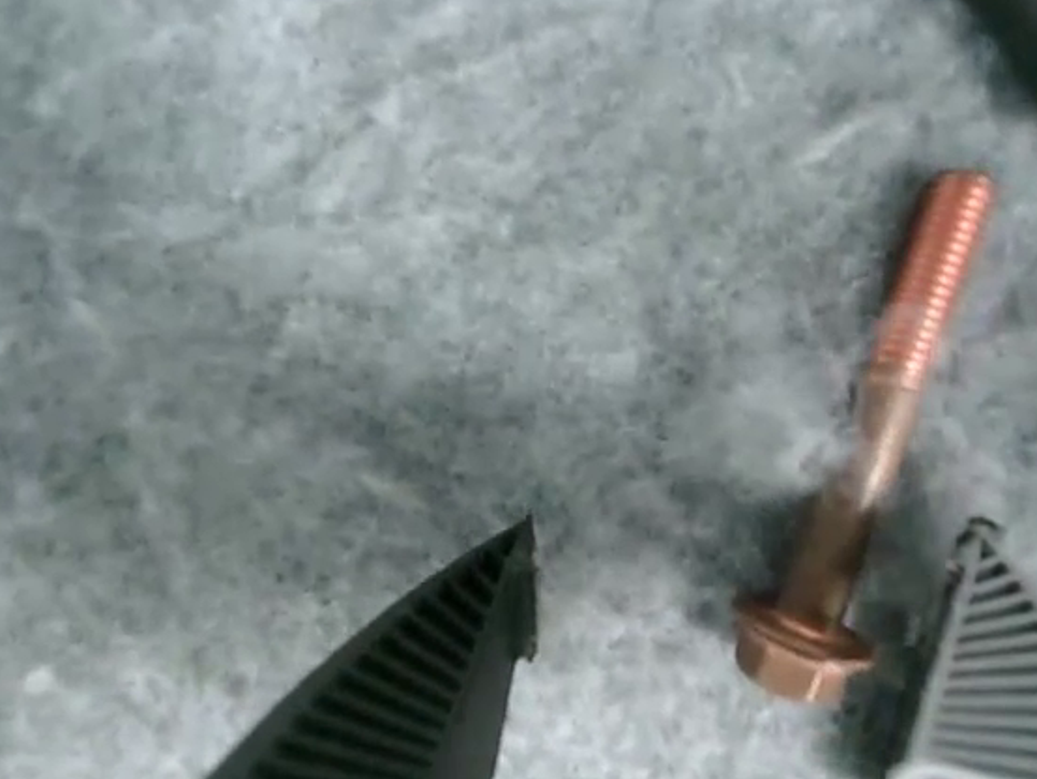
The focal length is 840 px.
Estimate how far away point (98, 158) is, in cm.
11.8
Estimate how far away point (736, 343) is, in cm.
11.9
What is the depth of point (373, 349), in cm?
12.1
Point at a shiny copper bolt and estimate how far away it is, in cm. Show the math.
Pixel: (869, 444)
Endpoints: (788, 696), (907, 234)
Size in the image = √((907 − 788)² + (696 − 234)²) = 477 px
True size ≈ 6.5 cm
Depth = focal length × true size / size in the image = 840 × 6.5 / 477 = 11.4 cm
